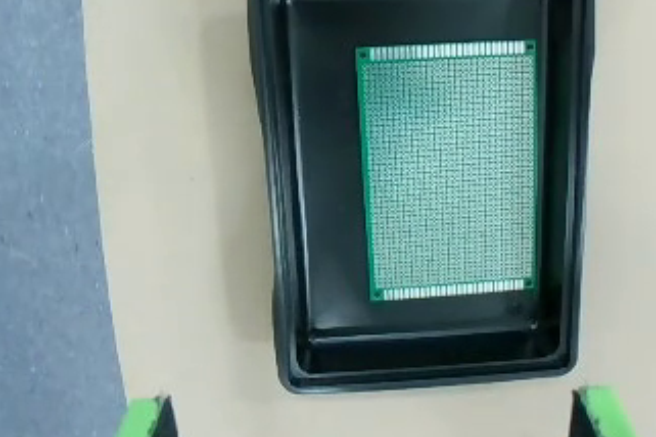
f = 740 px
the flat BCB at pixel (446, 172) est. width (cm) = 8.1
depth reading for the flat BCB at pixel (446, 172) (cm) = 33.0
the flat BCB at pixel (446, 172) overall length (cm) = 11.8
